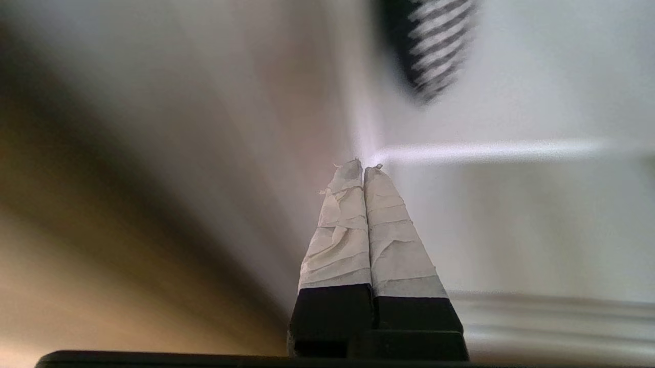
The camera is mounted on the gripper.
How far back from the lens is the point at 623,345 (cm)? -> 62.4cm from the camera.
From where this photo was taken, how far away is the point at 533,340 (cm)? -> It's 66.0cm away.
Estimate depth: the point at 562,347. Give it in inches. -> Its depth is about 25.5in.
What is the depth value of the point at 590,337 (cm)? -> Estimated at 64.3cm.
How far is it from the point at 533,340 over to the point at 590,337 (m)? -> Straight line: 0.102m.
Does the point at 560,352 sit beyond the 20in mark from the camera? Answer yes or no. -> Yes.
